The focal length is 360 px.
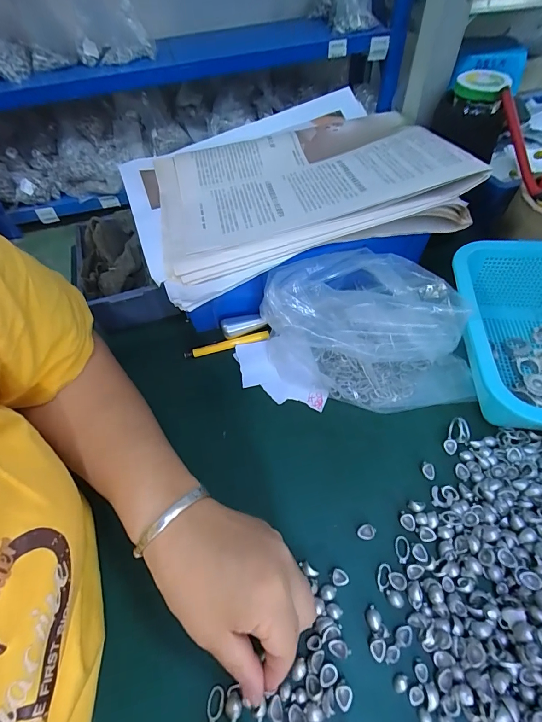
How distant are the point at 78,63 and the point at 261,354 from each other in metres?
2.326

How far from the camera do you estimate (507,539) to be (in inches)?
10.12

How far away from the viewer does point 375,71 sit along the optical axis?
61.75 inches

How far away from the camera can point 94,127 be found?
6.411 feet

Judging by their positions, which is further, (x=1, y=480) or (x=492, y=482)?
(x=492, y=482)

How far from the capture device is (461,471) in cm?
29.2

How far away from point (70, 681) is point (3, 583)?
0.280 feet

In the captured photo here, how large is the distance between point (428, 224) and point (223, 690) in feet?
1.248

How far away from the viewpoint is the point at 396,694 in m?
0.224

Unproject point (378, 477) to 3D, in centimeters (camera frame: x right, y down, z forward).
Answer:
(9.0, 9.7, 29.9)

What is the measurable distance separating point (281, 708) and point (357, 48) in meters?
1.938

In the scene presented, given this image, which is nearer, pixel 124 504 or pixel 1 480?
pixel 1 480

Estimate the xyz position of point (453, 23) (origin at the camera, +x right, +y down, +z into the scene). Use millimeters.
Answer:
(160, -296, 307)

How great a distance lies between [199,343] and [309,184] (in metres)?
0.193

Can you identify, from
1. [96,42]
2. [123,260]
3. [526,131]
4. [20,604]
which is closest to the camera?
[20,604]

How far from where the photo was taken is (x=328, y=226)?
0.296 m

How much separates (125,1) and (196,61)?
0.637 metres

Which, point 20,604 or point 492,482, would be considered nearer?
point 20,604

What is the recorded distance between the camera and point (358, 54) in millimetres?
1447

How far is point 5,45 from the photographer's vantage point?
171.0cm

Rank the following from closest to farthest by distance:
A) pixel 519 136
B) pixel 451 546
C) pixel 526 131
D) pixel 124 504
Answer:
pixel 124 504
pixel 451 546
pixel 519 136
pixel 526 131

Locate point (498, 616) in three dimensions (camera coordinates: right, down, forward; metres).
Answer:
(0.148, 0.166, 0.235)

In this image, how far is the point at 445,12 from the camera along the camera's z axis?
30.6 cm
